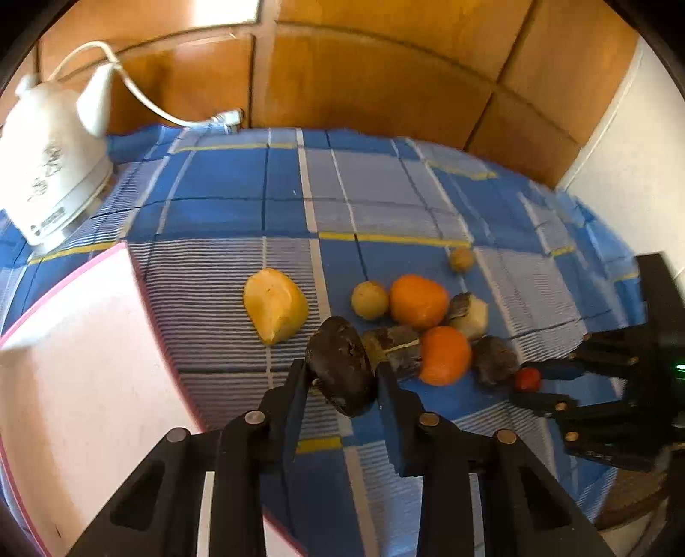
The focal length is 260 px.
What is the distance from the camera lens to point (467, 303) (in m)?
0.18

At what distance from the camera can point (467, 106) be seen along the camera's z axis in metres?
0.33

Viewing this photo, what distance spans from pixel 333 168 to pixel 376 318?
0.627 feet

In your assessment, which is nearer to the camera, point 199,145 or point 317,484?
point 317,484

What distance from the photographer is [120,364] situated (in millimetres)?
122

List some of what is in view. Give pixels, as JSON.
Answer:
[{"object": "white kettle", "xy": [47, 167]}]

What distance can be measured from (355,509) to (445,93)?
1.711 feet

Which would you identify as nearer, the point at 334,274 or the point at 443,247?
the point at 334,274

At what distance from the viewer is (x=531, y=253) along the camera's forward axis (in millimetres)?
290

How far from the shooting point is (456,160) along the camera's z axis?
368 mm

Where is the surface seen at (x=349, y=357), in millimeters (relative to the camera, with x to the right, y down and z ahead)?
(4, 26, 116)

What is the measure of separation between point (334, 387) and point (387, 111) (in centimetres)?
41.1

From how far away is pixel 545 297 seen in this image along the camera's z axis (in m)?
0.25

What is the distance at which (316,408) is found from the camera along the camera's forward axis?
145 millimetres

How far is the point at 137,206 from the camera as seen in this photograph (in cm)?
19.0

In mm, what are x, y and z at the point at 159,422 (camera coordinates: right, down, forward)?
(-105, 71, 113)

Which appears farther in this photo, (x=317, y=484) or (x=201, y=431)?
(x=317, y=484)

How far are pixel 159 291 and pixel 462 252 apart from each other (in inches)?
10.06
